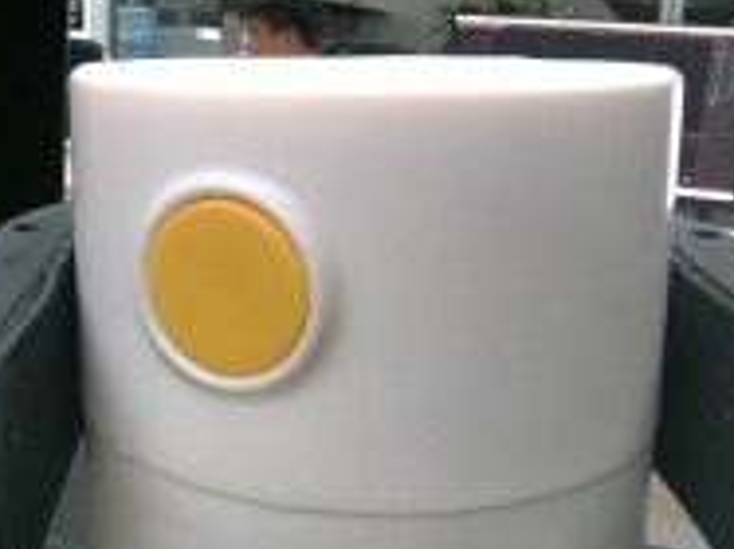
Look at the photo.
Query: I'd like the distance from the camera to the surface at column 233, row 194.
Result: 0.064 m
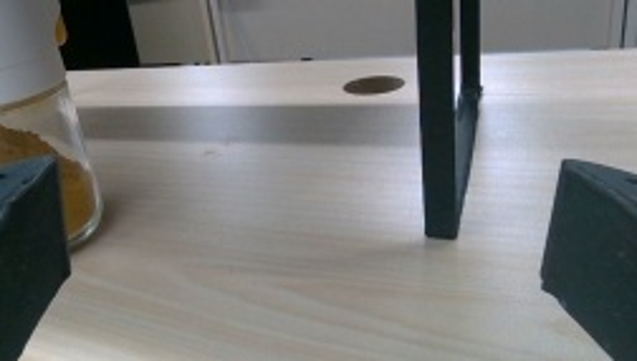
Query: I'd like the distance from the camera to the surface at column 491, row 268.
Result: 0.254 m
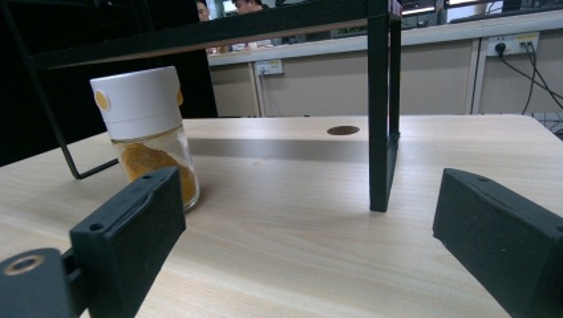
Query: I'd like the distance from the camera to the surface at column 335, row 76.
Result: 1.414 m
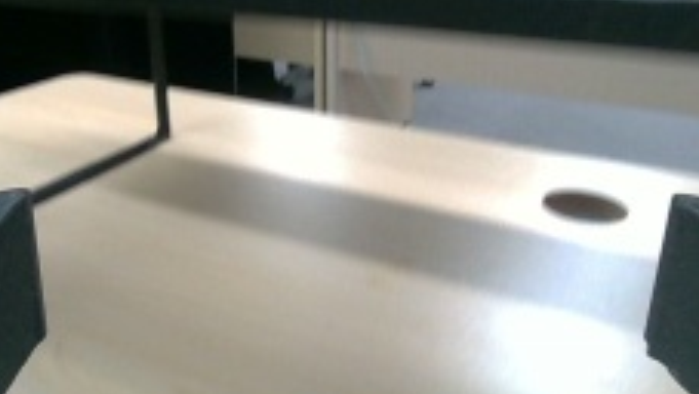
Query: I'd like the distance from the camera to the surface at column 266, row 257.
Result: 0.396 m
